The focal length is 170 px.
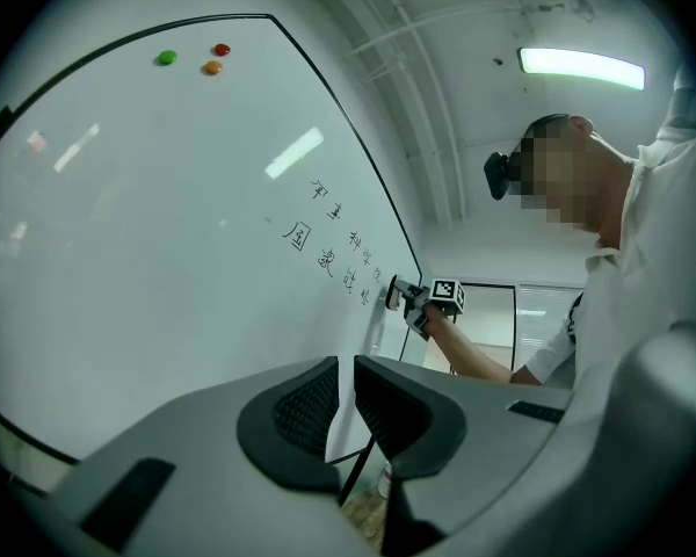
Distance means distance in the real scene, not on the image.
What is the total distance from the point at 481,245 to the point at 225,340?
2689mm

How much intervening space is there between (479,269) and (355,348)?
2.16 m

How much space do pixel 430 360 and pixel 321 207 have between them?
3268mm

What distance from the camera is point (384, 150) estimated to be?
54.72 inches

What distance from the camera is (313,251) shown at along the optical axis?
332 mm

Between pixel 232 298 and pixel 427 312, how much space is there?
1.386 ft

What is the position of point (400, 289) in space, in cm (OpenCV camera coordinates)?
(15.3, 3.2, 49.7)

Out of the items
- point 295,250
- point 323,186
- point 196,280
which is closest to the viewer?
point 196,280

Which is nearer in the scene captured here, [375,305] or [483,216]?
[375,305]

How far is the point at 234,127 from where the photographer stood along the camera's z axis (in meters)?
0.19

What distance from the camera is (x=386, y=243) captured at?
58.0 centimetres

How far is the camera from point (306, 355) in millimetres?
324

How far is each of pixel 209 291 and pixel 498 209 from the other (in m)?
3.08

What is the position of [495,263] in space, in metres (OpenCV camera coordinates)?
(1.835, -0.171, 1.801)

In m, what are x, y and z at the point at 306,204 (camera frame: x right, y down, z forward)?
(-0.078, -0.140, 0.312)

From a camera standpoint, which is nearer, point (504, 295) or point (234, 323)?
point (234, 323)

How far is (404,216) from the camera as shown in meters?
1.83

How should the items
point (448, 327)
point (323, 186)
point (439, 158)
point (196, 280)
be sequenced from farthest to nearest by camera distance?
point (439, 158)
point (448, 327)
point (323, 186)
point (196, 280)

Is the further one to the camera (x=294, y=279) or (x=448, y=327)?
(x=448, y=327)

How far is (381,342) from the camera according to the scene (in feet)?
1.91

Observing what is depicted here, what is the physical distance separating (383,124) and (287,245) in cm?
185.4

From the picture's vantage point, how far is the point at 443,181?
5.766 feet

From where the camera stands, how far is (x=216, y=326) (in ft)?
0.65
